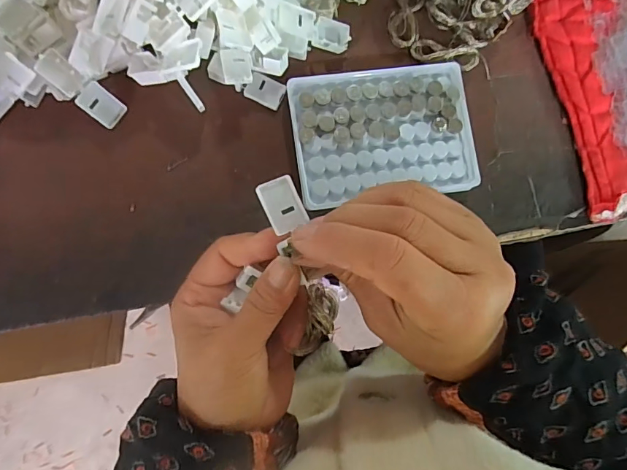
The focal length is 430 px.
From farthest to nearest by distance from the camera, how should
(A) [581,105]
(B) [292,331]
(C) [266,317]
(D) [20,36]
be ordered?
(A) [581,105], (D) [20,36], (B) [292,331], (C) [266,317]

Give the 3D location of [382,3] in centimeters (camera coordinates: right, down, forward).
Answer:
(5.4, -18.0, 33.3)

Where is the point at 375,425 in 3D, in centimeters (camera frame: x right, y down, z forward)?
(3.6, 10.8, 24.4)

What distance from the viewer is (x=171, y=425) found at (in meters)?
0.226

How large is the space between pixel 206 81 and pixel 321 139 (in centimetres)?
9.2

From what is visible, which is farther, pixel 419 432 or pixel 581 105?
pixel 581 105

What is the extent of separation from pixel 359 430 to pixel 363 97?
219 mm

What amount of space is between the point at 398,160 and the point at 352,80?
0.068 m

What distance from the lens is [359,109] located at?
1.011ft

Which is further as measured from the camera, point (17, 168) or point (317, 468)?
point (17, 168)

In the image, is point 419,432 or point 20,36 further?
point 20,36

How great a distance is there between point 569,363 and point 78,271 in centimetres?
30.8

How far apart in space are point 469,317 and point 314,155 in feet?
0.572

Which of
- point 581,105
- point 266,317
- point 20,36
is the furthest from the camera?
point 581,105

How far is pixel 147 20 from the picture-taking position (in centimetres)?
27.0

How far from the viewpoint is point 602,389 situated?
0.739 feet

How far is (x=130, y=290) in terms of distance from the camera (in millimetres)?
300

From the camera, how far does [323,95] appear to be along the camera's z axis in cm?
30.7

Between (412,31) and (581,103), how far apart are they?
149 millimetres

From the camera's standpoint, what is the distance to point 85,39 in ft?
0.893

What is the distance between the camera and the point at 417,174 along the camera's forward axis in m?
0.313

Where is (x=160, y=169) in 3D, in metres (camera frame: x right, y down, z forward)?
(-0.107, -0.046, 0.309)

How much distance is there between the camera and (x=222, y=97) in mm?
314
